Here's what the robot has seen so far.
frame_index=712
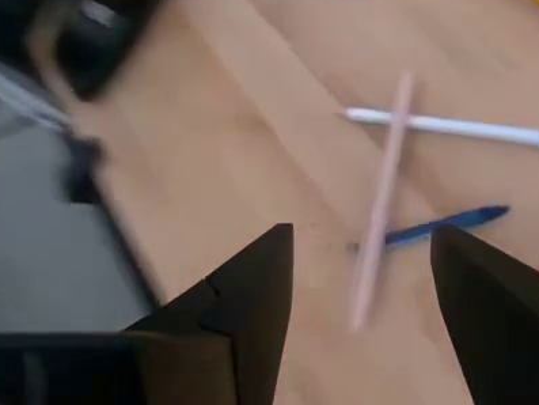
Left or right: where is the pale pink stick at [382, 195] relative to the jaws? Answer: right
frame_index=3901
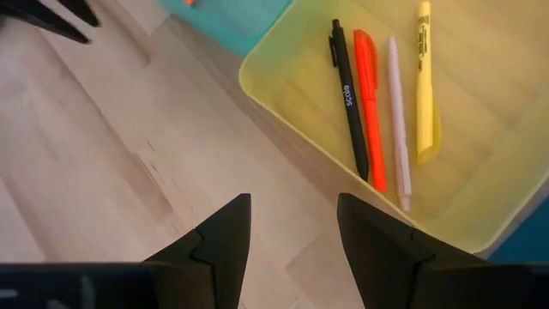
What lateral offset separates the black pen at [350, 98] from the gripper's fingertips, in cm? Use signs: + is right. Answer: 5.5
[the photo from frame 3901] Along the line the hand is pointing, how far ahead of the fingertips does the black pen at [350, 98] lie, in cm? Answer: 14.4
